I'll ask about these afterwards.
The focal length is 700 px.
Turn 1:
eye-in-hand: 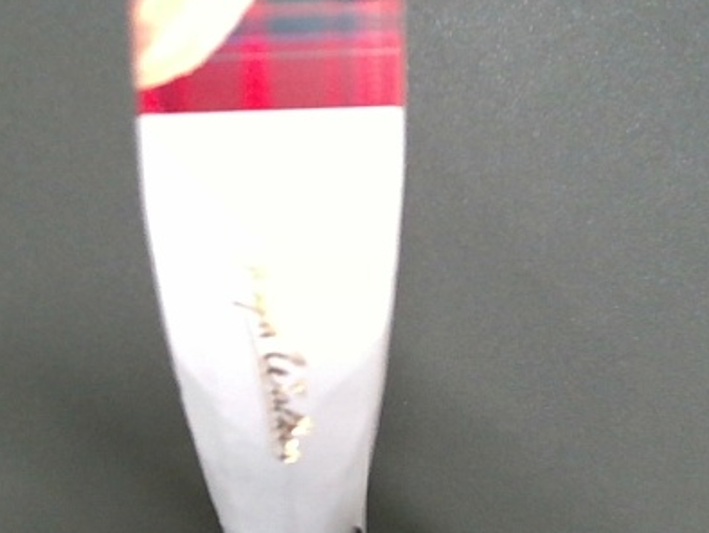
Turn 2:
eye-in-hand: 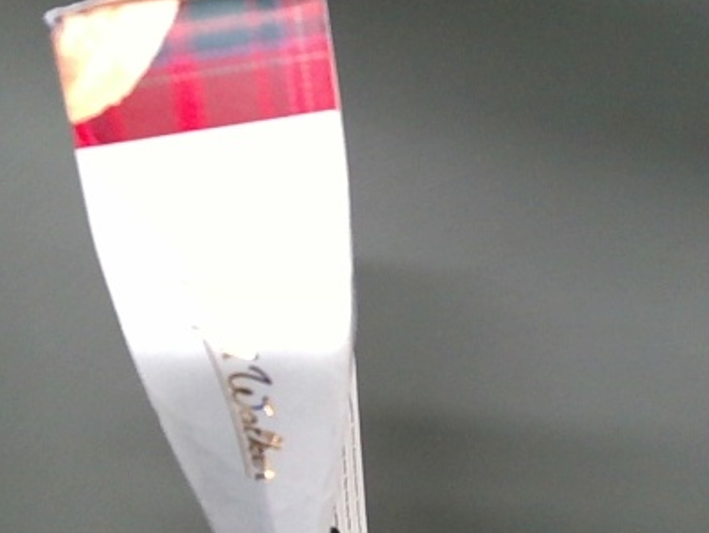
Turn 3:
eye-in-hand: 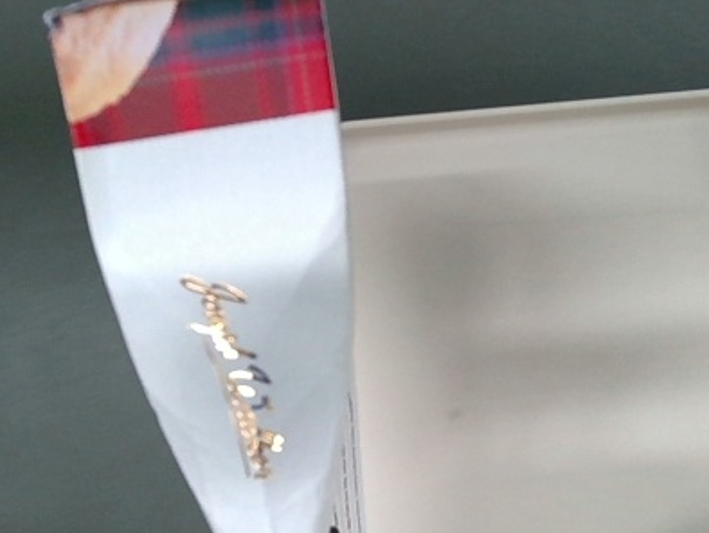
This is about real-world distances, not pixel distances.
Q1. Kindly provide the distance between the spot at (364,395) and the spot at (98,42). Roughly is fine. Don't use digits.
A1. twenty-two centimetres

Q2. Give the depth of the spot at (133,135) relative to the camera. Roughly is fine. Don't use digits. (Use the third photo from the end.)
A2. nineteen centimetres

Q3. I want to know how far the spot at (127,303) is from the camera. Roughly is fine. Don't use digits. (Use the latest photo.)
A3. eleven centimetres

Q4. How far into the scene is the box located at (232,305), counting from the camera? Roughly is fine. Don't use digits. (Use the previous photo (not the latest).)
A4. eleven centimetres

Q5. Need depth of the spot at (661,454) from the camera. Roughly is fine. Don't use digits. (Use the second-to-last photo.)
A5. forty-one centimetres

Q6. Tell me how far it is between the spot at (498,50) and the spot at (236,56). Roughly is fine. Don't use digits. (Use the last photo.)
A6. twenty-three centimetres

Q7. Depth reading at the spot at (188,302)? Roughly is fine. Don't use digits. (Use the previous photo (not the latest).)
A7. eleven centimetres

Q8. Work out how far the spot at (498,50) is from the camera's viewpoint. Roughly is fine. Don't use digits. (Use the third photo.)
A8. thirty-one centimetres

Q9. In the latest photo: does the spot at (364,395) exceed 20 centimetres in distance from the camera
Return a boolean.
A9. true

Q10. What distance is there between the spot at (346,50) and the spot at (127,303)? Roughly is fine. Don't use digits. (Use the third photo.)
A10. twenty-three centimetres

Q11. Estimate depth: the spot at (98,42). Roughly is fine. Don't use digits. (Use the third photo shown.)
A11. ten centimetres

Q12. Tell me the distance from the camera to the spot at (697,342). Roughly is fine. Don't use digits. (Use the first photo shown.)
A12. nineteen centimetres

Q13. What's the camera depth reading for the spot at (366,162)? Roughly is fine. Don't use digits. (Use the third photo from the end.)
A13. eleven centimetres

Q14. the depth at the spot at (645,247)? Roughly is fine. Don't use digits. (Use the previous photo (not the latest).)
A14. forty-two centimetres

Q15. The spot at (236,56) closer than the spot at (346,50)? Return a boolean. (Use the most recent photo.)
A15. true

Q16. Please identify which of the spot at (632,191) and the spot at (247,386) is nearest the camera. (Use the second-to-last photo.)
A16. the spot at (247,386)

